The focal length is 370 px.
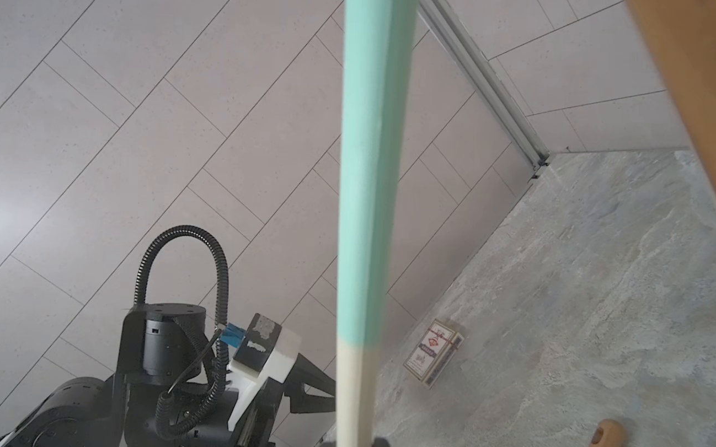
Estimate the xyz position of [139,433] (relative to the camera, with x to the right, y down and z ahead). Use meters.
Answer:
(-0.202, 0.181, 0.330)

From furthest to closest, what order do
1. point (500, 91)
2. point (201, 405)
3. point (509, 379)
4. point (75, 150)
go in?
point (500, 91) → point (75, 150) → point (509, 379) → point (201, 405)

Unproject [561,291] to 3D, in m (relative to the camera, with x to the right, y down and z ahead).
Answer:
(0.267, 0.085, 0.490)

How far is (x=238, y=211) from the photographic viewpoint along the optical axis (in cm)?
64.0

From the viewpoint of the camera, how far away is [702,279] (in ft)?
1.235

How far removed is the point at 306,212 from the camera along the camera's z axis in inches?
26.33

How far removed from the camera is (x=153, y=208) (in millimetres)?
606

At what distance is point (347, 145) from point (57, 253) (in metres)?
0.709

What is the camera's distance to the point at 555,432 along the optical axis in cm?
38.0

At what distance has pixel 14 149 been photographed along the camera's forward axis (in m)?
0.548

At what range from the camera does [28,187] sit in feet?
1.827

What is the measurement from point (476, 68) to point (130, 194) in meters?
0.617

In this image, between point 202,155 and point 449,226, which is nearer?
point 202,155

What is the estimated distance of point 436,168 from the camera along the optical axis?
0.712 m

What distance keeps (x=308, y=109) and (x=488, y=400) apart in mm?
499

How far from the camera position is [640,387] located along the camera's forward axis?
1.156 ft

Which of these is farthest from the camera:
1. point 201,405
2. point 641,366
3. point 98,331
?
point 98,331

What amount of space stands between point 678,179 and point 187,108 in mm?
695

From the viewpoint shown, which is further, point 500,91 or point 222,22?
point 500,91

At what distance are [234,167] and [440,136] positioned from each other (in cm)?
37.5

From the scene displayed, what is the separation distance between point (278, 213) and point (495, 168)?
42.4 cm

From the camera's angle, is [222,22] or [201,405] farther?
[222,22]

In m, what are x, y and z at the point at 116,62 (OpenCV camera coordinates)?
(-0.369, -0.229, 0.571)
